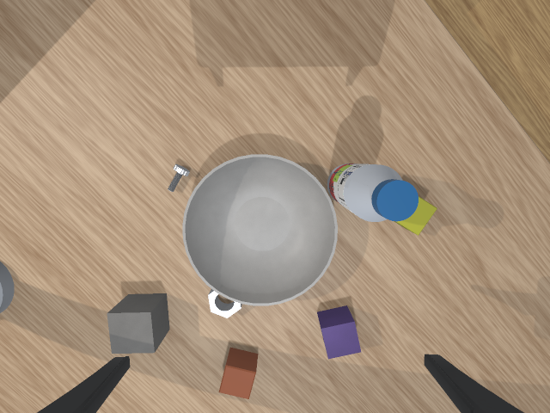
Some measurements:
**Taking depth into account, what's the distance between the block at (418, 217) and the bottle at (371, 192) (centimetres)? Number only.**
14

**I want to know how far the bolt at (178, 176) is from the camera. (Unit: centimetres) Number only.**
37

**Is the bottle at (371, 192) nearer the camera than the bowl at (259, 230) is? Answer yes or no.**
Yes.

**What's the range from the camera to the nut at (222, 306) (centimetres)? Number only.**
39

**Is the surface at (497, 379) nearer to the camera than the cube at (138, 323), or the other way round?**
cube at (138, 323)

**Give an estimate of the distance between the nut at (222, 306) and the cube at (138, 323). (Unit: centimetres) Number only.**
10

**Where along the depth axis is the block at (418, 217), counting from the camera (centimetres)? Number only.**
35

